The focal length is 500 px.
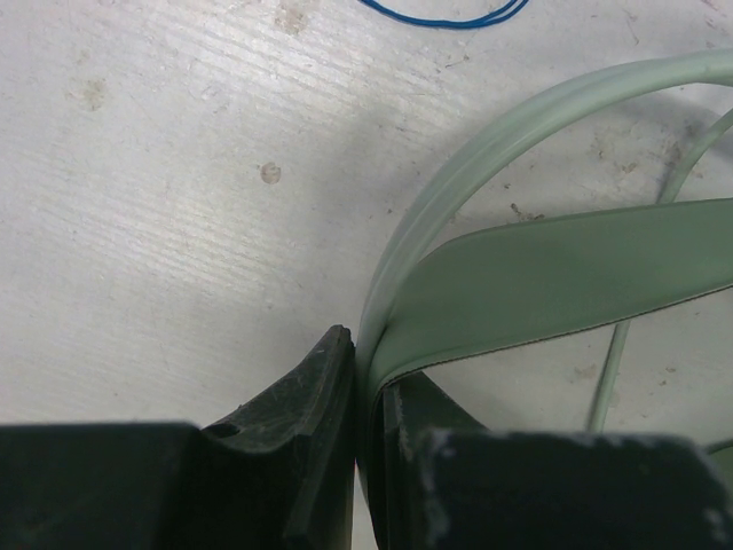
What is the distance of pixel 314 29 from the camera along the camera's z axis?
0.153m

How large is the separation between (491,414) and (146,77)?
0.548 feet

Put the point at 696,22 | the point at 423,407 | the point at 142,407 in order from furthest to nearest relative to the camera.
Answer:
the point at 142,407
the point at 696,22
the point at 423,407

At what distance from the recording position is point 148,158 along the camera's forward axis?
0.530 ft

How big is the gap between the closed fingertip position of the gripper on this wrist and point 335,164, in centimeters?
5.8

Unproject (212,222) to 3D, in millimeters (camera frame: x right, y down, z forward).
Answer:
(-51, -17, 167)

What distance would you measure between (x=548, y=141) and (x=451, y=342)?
94 mm

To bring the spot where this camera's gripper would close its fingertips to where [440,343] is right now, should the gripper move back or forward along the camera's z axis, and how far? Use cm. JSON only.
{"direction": "back", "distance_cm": 4.7}

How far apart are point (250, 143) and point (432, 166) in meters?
0.060

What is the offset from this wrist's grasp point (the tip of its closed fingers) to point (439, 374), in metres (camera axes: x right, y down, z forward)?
(0.027, 0.018, 0.036)

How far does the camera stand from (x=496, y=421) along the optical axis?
0.190m

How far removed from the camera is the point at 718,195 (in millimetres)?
169

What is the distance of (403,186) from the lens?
0.166 meters

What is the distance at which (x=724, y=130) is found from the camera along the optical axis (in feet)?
0.534

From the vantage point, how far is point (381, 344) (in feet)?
0.356

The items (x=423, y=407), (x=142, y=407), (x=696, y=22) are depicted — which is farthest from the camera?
(x=142, y=407)

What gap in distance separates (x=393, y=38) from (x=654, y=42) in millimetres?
84

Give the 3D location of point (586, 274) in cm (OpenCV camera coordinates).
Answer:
(4.9, 0.0, 10.8)

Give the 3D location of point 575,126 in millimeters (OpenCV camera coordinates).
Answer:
(69, -49, 161)

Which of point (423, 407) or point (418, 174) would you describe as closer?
point (423, 407)

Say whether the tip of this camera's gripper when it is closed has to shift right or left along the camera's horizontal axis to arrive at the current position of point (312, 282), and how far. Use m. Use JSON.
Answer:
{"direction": "left", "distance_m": 0.019}

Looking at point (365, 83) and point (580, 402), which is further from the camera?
point (580, 402)

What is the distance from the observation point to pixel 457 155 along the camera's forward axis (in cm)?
16.2

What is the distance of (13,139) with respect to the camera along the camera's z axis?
0.522ft

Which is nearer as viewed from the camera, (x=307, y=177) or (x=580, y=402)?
(x=307, y=177)

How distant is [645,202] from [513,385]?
0.266 ft

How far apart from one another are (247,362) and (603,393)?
5.33 inches
